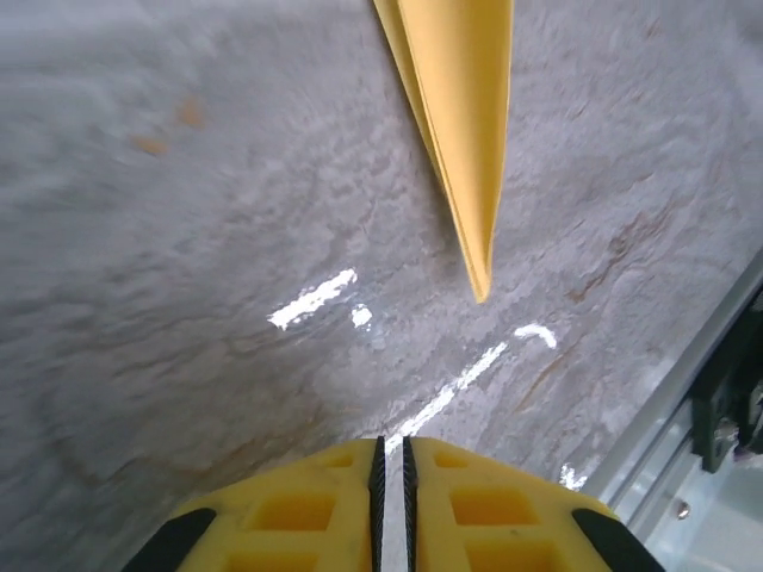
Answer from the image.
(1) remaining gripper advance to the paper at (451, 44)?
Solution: About 1.6 inches
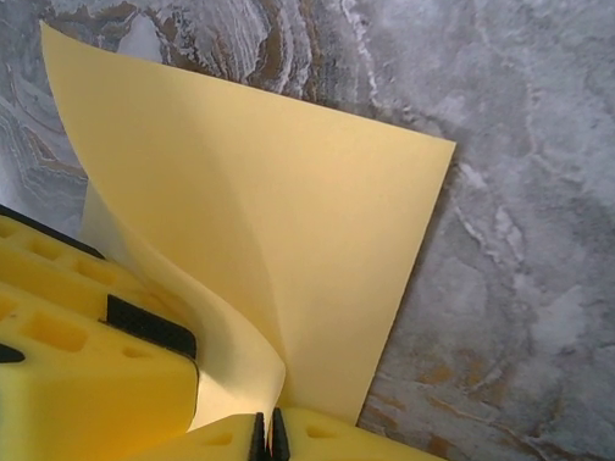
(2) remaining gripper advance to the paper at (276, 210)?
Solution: About 0.7 inches
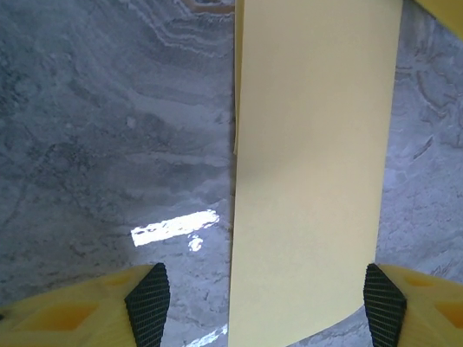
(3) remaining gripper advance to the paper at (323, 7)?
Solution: About 2.7 inches
